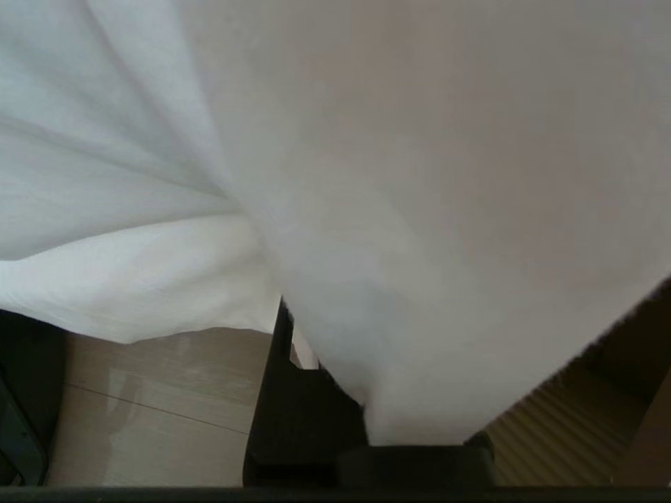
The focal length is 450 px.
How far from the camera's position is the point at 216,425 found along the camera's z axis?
2.251ft

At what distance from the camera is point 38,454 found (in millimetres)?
412

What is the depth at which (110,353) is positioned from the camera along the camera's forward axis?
2.074 ft

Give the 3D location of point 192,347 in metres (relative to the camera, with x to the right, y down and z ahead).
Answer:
(-0.211, 0.142, 0.651)

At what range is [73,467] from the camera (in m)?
0.67

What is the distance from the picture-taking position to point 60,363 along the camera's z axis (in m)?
0.59

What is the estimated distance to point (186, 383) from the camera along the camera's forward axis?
66.3 cm

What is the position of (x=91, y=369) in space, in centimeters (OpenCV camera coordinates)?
(-35.8, 17.4, 63.6)

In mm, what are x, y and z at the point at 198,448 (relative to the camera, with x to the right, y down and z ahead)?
(-215, 311, 692)

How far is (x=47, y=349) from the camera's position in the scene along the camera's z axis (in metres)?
0.52

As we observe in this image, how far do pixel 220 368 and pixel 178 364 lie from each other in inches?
2.44

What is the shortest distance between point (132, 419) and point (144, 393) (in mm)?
48

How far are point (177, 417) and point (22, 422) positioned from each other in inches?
11.49

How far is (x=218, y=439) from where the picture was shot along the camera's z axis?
2.273 feet

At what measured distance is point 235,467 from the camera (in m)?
0.71
